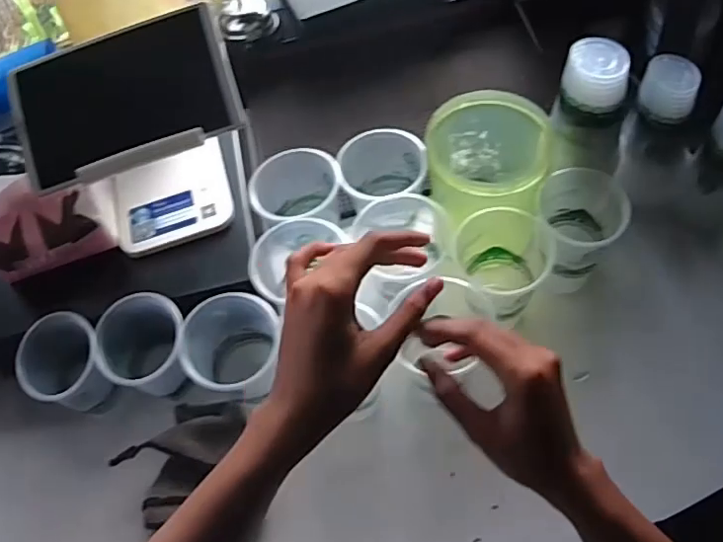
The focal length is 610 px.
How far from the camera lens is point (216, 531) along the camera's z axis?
363mm

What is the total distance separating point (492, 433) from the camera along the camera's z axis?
353 mm

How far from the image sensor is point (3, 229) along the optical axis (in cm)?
52.4

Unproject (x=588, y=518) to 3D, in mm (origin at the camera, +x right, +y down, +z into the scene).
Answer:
(143, 170, 357)

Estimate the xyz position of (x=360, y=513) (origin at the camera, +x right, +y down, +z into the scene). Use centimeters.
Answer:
(-0.4, 22.2, 52.3)

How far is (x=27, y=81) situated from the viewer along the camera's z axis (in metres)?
0.897

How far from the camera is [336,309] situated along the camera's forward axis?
0.352 metres

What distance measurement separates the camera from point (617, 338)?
59.1cm

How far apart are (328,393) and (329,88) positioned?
1.703ft

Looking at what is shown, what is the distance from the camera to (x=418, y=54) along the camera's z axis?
2.504 feet

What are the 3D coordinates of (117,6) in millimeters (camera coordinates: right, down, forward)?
(-278, -282, 593)

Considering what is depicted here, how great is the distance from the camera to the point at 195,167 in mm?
630

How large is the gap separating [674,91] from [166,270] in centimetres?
54.8

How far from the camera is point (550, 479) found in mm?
350
